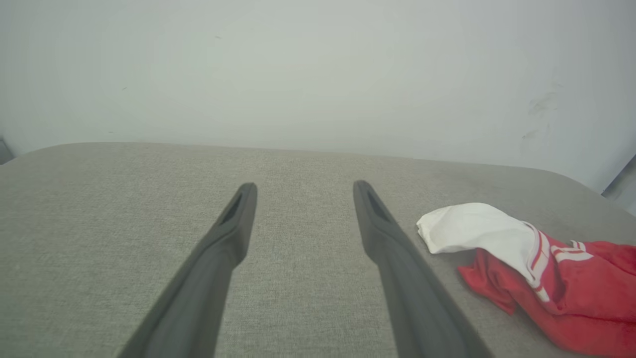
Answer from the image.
> Let me know the depth of the spot at pixel <166, 66>. (in cm) Number only.
50.7
> Let me know the depth of the spot at pixel <488, 288>. (in cm) Number only.
21.4
> Let me know the depth of the spot at pixel <437, 29>. (in cm) Number only.
52.3
> Let me know the depth of the spot at pixel <477, 75>. (in cm) Number only.
58.6
> Let me know the depth of the spot at pixel <294, 90>. (in cm) Number only.
56.0
> Let me know the depth of the spot at pixel <48, 156>. (in cm) Number only.
35.1
> Are the camera and the spot at pixel <356, 286> separated by more than 14 cm? Reply YES or NO.
YES
> Estimate the distance that separates the spot at pixel <166, 66> and the spot at pixel <488, 288>. (in cm) Number only.
64.8
